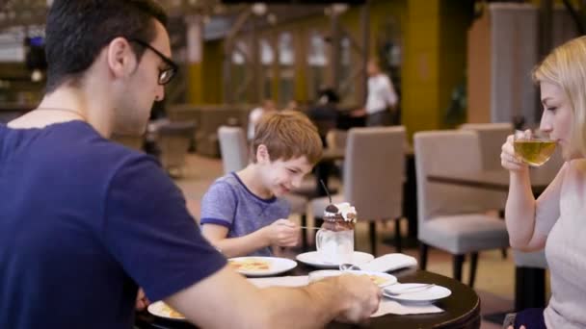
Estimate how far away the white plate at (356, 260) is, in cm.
203.7
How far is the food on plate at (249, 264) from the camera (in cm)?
194.3
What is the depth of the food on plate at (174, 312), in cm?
156.3
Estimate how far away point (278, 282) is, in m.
1.806
